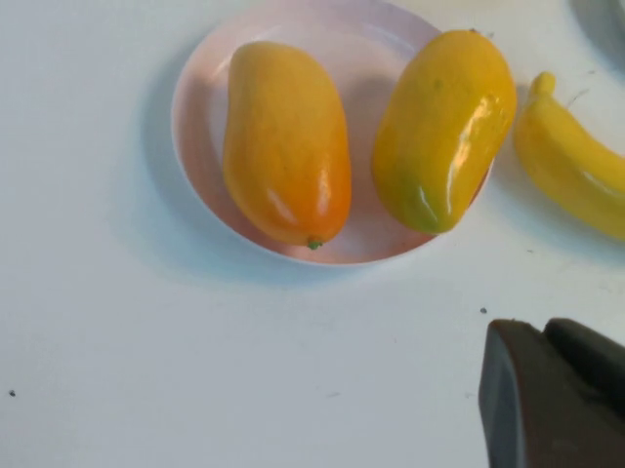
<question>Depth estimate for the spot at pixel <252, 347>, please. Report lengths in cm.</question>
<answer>30.8 cm</answer>
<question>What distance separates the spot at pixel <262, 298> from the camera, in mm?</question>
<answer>318 mm</answer>
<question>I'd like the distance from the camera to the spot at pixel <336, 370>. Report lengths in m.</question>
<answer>0.303 m</answer>
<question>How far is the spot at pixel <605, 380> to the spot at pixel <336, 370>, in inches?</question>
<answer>8.8 in</answer>
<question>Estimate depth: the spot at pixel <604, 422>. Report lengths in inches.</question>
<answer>2.9 in</answer>
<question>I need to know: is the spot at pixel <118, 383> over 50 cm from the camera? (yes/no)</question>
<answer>No</answer>
